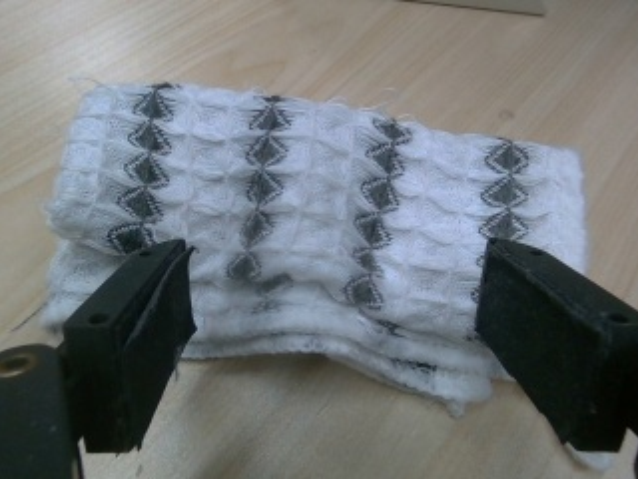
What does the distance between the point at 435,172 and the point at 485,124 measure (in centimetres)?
6.2

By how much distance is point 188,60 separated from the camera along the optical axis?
0.183m

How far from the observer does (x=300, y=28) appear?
0.198m

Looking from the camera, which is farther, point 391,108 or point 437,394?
point 391,108

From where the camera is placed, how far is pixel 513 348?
0.275ft

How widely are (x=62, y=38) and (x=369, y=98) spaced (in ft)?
0.458

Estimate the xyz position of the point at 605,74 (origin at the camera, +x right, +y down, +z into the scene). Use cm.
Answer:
(12.3, -7.1, 19.3)

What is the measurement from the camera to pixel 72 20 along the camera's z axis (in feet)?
0.633

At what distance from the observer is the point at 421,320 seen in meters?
0.113

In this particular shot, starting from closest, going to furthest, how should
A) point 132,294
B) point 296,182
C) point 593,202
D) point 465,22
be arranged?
point 132,294 < point 296,182 < point 593,202 < point 465,22

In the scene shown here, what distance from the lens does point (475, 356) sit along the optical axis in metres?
0.117

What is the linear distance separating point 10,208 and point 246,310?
96mm

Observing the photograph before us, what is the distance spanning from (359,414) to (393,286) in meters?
0.035

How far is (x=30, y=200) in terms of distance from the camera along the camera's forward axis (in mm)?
143

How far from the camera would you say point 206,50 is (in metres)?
0.187

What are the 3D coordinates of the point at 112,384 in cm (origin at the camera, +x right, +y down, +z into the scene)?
(-3.1, 2.1, 6.2)

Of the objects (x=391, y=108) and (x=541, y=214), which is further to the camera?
(x=391, y=108)

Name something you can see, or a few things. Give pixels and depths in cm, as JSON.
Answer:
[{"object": "folded towel", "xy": [319, 218], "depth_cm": 10.9}]
